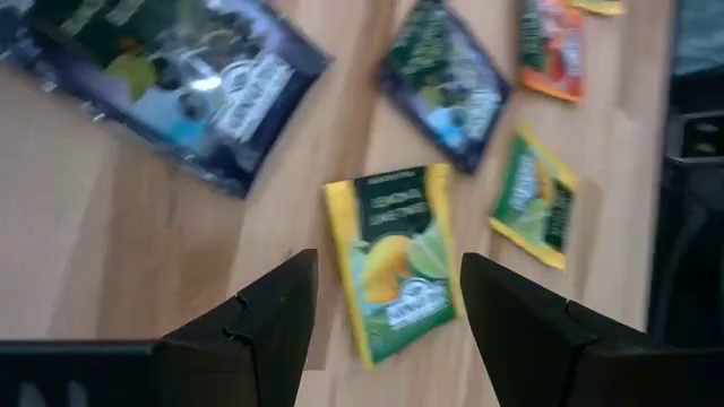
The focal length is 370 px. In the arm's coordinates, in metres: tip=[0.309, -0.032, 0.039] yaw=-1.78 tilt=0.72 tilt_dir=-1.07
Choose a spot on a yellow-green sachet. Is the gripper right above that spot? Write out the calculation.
Yellow-green sachet: at (389, 266)
Going straight down, the gripper lands at: (336, 264)
Offset right in the picture ≈ 0.027 m
Offset up in the picture ≈ -0.001 m
Picture right, in the arm's axes = (cos(yaw), sin(yaw)) = (cos(-1.78), sin(-1.78)) = (-0.208, -0.978)
Picture up, in the arm's axes = (-sin(yaw), cos(yaw)) = (0.978, -0.208)
Move = offset right · picture right + offset up · picture up = 0.027 · (-0.208, -0.978) + (-0.001) · (0.978, -0.208) = (-0.007, -0.026) m
New position = tip + move = (0.309, -0.032) + (-0.007, -0.026) = (0.302, -0.058) m
Length of the move = √((-0.007)² + (-0.026)²) = 0.027 m
Lined up (within 0.02 m)? 0.027 ≥ 0.02, so no
